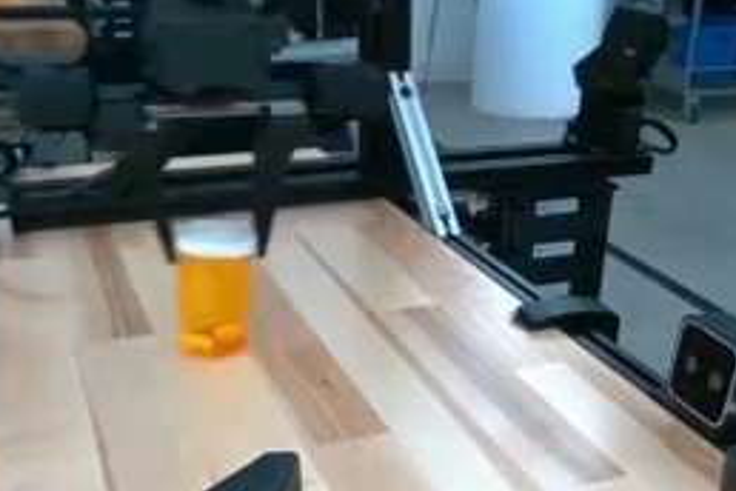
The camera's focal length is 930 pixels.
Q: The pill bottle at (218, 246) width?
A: To grasp the pill bottle at (218, 246), the gripper must open about 3.9 centimeters.
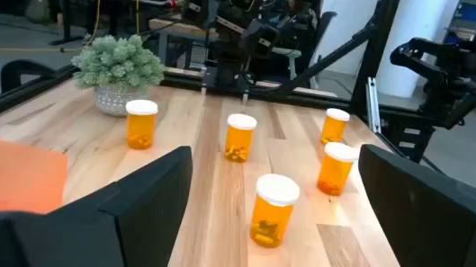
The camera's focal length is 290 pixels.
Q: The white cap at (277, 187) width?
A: To grasp the white cap at (277, 187), the gripper must open about 4.5 centimeters.
